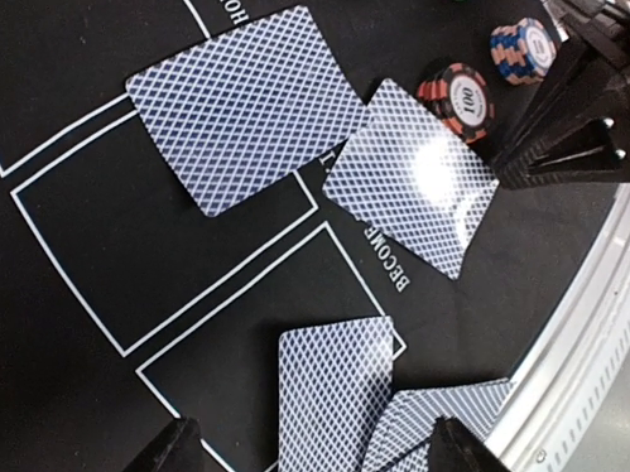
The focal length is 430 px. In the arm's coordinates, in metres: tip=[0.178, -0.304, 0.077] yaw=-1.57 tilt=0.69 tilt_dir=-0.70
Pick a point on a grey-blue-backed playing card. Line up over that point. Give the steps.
Grey-blue-backed playing card: pixel (255, 101)
Going straight down, the gripper lands at: (230, 368)
Gap right in the picture ≈ 0.009 m
Gap up in the picture ≈ 0.103 m
Picture right, in the arm's axes = (cos(yaw), sin(yaw)) = (cos(-1.57), sin(-1.57)) = (0.001, -1.000)
Picture up, in the arm's axes = (-sin(yaw), cos(yaw)) = (1.000, 0.001)
Move = gap right · picture right + gap up · picture up = 0.009 · (0.001, -1.000) + 0.103 · (1.000, 0.001) = (0.103, -0.009) m
Goal = tip + move = (0.178, -0.304) + (0.103, -0.009) = (0.281, -0.313) m
Length of the move = √(0.103² + (-0.009)²) = 0.103 m
Lined up before the move (within 0.02 m)? 0.103 ≥ 0.02, so no
